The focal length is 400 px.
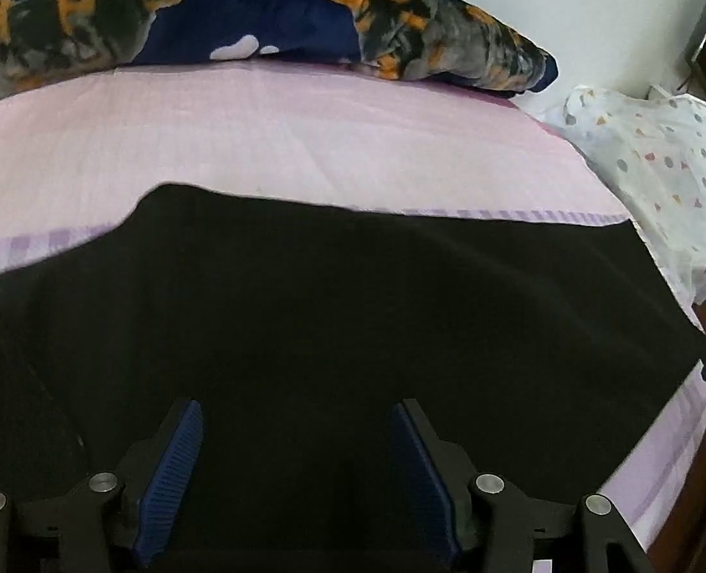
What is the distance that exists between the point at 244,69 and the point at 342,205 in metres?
0.219

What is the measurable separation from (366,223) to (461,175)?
5.63 inches

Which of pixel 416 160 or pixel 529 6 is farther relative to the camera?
pixel 529 6

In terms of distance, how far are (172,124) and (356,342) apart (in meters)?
0.214

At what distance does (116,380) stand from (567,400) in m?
0.244

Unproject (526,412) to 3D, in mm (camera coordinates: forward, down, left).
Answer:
(198, 67, -98)

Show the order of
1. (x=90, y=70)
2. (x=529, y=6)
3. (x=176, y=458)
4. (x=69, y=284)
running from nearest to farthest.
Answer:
1. (x=176, y=458)
2. (x=69, y=284)
3. (x=90, y=70)
4. (x=529, y=6)

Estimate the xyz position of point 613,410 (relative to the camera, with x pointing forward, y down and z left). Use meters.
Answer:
(0.223, 0.082, -0.185)

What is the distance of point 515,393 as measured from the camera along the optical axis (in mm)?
203

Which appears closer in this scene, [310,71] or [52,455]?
[52,455]

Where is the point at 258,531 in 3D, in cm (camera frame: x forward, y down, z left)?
(12.1, 8.9, 3.2)

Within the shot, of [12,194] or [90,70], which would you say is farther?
[90,70]

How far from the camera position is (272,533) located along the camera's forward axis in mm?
123

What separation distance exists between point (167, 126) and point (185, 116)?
0.067 feet

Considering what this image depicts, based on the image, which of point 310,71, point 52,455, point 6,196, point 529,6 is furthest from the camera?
point 529,6

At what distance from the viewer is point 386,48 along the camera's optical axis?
0.402 m

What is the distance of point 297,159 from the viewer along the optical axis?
27.3 centimetres

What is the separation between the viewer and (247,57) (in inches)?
14.06

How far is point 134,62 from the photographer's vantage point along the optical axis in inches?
11.56

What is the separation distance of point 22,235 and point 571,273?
1.286ft

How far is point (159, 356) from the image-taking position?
0.150 metres

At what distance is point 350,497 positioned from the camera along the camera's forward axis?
0.462 feet

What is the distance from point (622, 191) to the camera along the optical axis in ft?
2.206
